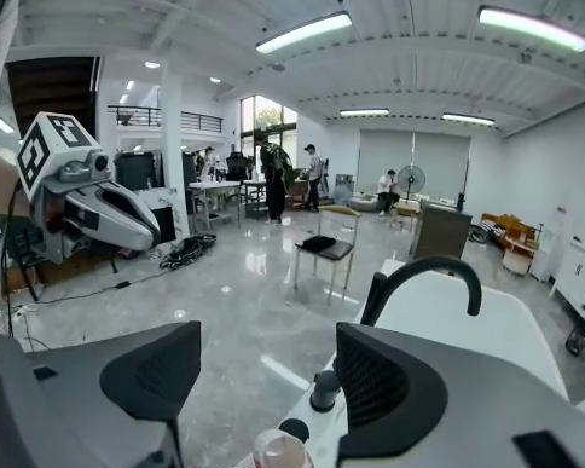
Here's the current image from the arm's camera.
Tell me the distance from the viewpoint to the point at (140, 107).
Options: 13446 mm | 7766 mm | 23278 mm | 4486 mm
4486 mm
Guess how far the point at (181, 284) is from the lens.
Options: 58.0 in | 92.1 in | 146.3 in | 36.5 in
58.0 in
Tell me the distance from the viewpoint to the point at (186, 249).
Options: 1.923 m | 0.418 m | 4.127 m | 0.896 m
1.923 m
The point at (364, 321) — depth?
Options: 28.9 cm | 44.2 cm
28.9 cm
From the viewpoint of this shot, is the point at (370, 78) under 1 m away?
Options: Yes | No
No
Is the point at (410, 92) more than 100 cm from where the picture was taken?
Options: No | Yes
Yes
